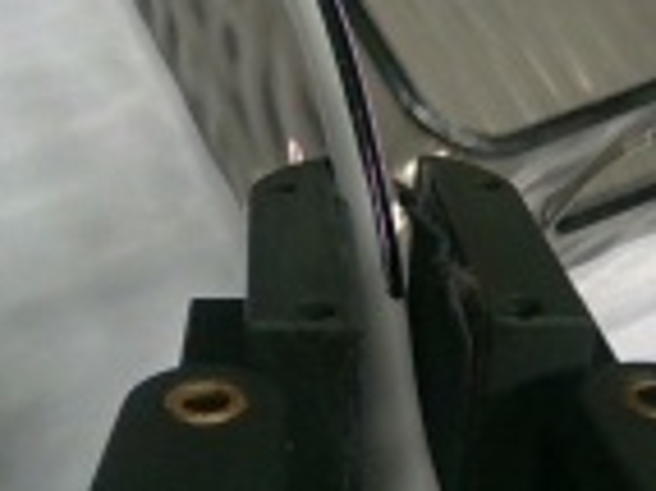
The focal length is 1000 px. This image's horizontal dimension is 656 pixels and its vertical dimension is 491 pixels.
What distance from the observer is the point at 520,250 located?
8.8 centimetres

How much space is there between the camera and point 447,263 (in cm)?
8.9

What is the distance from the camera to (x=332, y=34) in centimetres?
9.9

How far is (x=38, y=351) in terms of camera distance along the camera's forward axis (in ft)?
0.578

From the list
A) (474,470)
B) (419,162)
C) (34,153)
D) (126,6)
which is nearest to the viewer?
(474,470)

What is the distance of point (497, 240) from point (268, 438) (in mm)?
31

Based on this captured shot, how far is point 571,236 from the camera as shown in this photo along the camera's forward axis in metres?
0.181

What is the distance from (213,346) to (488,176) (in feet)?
0.108

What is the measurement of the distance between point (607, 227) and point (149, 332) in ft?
0.286

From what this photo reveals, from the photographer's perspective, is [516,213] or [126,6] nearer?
[516,213]

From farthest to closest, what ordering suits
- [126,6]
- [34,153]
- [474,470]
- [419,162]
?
[126,6] > [34,153] > [419,162] > [474,470]

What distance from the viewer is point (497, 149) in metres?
0.121

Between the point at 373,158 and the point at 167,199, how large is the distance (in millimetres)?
104

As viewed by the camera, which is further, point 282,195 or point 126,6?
point 126,6

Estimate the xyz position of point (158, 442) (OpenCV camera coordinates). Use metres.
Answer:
(-0.012, 0.013, 0.068)

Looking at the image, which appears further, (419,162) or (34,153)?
(34,153)

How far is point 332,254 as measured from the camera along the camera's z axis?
8.8cm

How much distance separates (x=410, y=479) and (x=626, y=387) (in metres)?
0.020

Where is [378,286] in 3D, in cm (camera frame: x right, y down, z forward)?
(0.5, 0.4, 9.5)

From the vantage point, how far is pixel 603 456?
0.227 feet

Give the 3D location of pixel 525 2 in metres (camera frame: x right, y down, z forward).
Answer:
(0.047, -0.059, 0.242)

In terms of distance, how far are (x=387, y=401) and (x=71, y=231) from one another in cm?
11.4

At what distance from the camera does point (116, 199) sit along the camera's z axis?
193mm
